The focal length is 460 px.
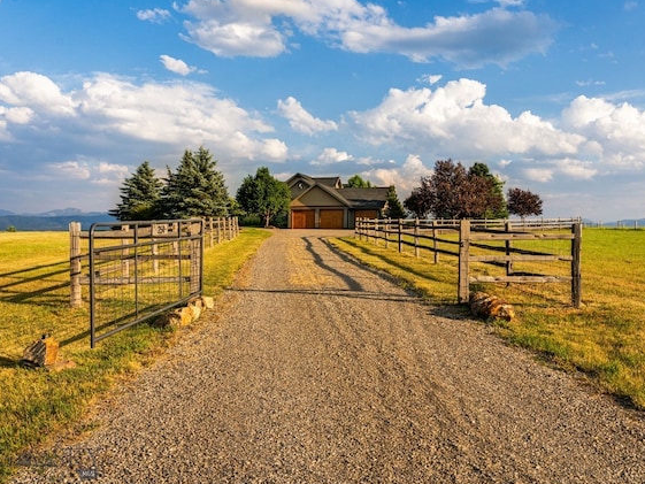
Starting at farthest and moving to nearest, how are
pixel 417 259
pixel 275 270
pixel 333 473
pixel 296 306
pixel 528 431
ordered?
1. pixel 417 259
2. pixel 275 270
3. pixel 296 306
4. pixel 528 431
5. pixel 333 473

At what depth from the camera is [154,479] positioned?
3485 mm

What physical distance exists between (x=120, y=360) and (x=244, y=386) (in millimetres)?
1948

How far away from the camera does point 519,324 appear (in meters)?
8.07

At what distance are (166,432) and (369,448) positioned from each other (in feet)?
6.05

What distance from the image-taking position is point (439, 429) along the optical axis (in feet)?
13.8

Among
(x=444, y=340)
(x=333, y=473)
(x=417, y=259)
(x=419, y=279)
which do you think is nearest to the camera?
(x=333, y=473)

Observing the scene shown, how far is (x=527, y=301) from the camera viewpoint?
393 inches

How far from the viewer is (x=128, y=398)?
16.5 feet

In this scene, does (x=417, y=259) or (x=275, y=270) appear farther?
(x=417, y=259)

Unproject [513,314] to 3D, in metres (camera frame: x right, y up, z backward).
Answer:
(3.44, -1.31, -8.29)

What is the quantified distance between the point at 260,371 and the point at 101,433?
78.9 inches

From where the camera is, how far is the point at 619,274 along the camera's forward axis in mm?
15166

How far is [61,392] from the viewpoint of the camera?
199 inches

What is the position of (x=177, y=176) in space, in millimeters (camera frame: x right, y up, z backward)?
(-13243, 5992, -42614)

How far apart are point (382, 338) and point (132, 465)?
4.35m

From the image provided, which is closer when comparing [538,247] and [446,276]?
[446,276]

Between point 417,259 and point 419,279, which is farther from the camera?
point 417,259

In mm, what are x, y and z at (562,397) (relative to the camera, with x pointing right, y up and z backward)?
(2630, -1699, -5019)

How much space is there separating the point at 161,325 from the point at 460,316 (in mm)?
5433

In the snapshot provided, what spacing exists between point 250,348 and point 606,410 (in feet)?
14.7

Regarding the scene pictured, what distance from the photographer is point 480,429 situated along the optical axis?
4215 millimetres

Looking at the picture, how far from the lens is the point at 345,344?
6.95 m
